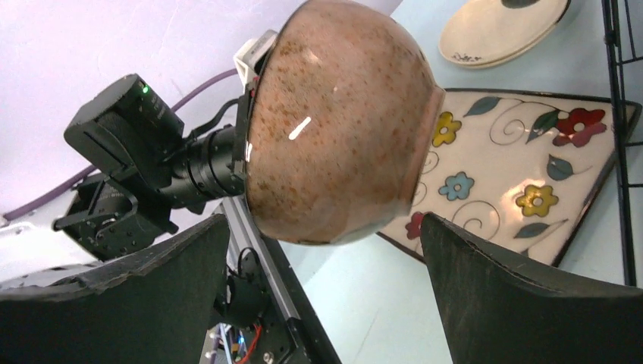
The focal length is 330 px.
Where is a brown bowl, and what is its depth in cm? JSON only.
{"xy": [346, 105], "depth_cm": 12.2}
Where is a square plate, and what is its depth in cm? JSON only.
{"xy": [519, 164], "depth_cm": 32.8}
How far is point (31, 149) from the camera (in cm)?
52.8
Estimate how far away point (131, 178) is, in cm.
26.5
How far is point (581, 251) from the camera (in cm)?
26.6
